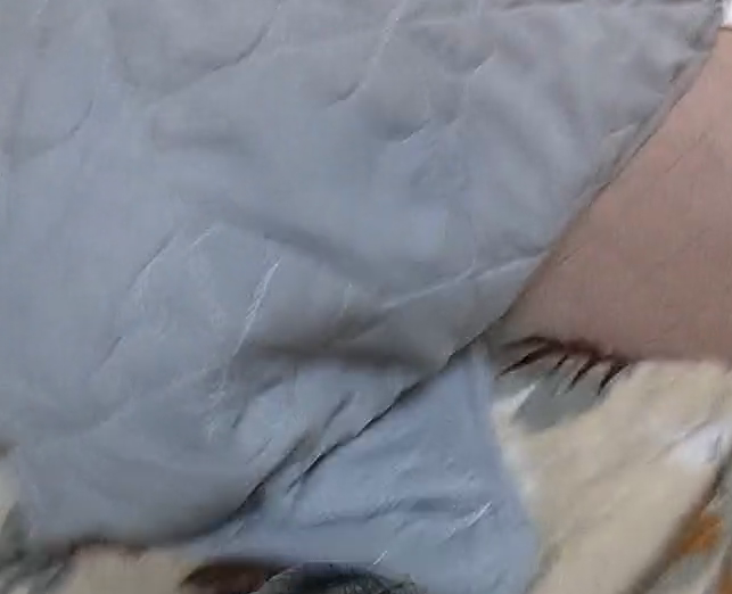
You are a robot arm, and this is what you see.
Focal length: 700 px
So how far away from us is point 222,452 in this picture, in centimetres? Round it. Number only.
22
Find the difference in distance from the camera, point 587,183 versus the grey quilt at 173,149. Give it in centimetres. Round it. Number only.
6
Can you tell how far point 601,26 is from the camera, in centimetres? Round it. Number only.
26
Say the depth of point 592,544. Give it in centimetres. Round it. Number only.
25
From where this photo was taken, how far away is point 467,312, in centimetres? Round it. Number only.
26
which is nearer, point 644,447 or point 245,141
point 245,141
